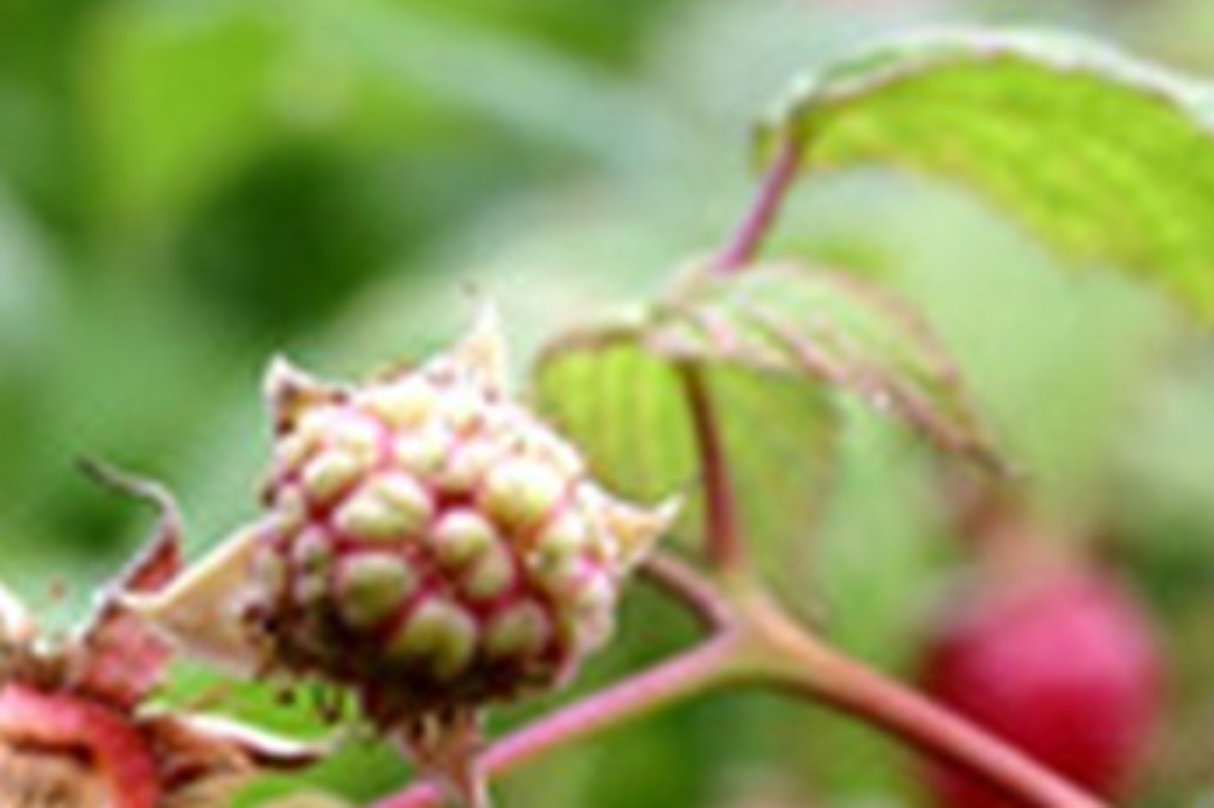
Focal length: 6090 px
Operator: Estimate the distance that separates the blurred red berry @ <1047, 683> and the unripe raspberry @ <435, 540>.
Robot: Roughly 16.9 centimeters
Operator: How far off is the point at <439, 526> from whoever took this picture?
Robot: Roughly 20.6 centimeters
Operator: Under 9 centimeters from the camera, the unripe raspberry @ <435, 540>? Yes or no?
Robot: No
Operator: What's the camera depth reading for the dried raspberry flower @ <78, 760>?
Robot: Roughly 21.3 centimeters
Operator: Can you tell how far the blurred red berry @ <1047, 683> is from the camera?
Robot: Roughly 36.7 centimeters
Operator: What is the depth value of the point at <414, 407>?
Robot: Roughly 20.9 centimeters
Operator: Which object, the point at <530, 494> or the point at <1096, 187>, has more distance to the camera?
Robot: The point at <1096, 187>
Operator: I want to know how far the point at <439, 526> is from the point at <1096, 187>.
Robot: Roughly 6.1 centimeters
